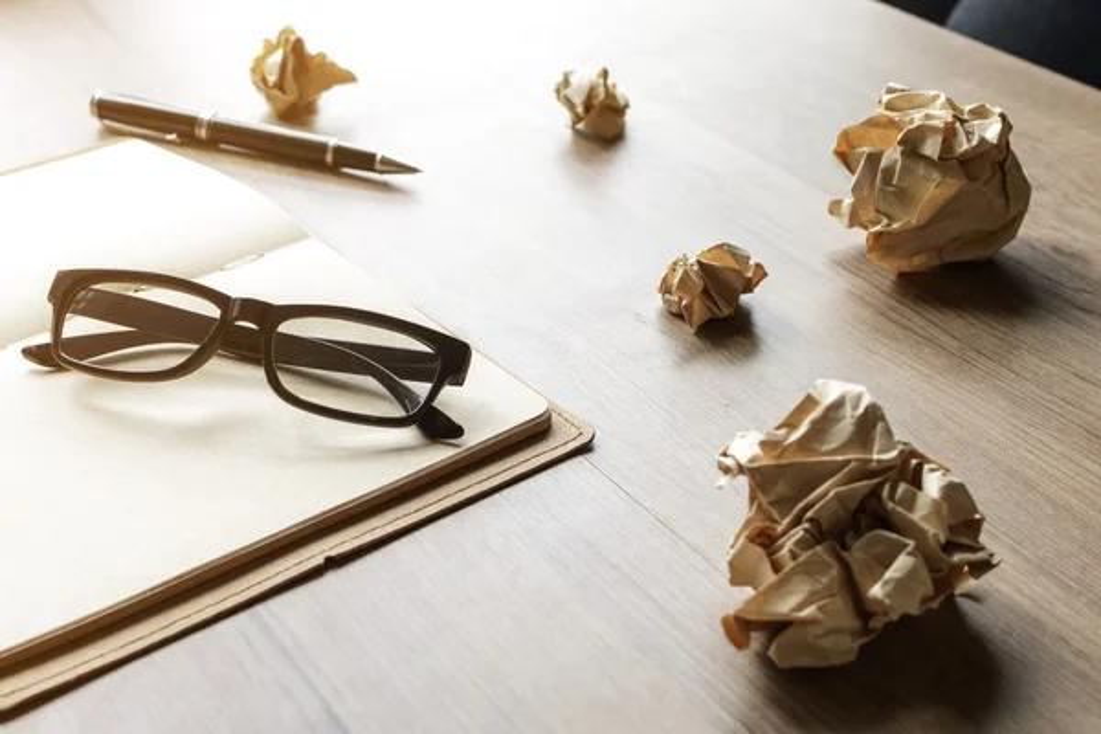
### How far apart are the pen clip @ column 142, row 133 and the crumpled brown paper @ column 845, row 531 in real space, point to point (inches)?
Going straight from the pen clip @ column 142, row 133 to the crumpled brown paper @ column 845, row 531 covers 14.9 inches.

### Which is more close to camera, the eyeglass frame or the pen?
Out of the eyeglass frame and the pen, closest to the camera is the eyeglass frame.

### In three-dimensional space, how far apart are the eyeglass frame @ column 265, row 334 and the pen @ column 239, row 133 (inches)?
The estimated distance from the pen @ column 239, row 133 to the eyeglass frame @ column 265, row 334 is 7.0 inches.

### Find the distance between point column 582, row 505 and the camera. Report lengths in inches.
Measured from the camera, point column 582, row 505 is 24.4 inches away.

### What's the range from the camera to the crumpled brown paper @ column 845, row 531 (inches)?
The crumpled brown paper @ column 845, row 531 lies at roughly 22.5 inches from the camera.

